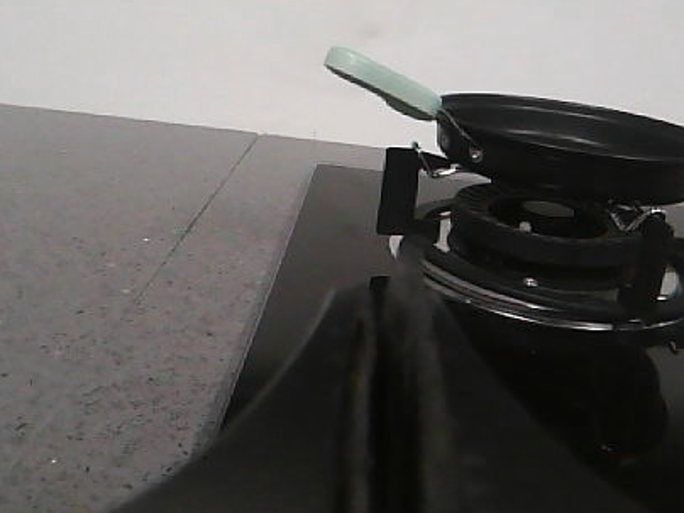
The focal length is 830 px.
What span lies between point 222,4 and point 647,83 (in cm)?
37.9

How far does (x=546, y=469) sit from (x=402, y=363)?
0.041 metres

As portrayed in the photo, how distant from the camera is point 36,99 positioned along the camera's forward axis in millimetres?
748

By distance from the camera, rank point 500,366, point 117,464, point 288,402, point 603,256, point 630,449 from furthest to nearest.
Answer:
point 603,256
point 500,366
point 630,449
point 117,464
point 288,402

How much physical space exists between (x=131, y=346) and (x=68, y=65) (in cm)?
45.1

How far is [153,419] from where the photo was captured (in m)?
0.315

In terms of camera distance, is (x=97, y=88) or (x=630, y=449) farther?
(x=97, y=88)

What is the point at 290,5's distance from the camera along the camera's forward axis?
2.306 ft

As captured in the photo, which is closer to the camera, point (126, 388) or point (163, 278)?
point (126, 388)

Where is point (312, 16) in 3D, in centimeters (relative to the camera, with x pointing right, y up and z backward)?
(-2.6, 20.8, -70.5)

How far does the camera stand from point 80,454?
0.293 m

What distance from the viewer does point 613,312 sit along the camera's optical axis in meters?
0.403

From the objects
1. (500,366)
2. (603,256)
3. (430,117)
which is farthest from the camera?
(603,256)

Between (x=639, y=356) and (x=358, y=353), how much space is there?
1.041 ft

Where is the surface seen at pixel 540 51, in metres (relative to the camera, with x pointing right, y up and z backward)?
(0.174, 0.178, -0.704)

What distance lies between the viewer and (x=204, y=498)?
0.221 ft

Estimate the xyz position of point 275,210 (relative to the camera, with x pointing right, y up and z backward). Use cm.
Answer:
(-4.4, 3.0, -54.8)

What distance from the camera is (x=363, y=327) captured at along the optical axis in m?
0.111

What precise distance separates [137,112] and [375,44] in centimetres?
22.1

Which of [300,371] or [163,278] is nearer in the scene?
[300,371]

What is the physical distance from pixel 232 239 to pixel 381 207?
0.092m

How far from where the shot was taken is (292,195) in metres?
0.583

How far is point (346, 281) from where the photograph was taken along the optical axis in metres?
0.439
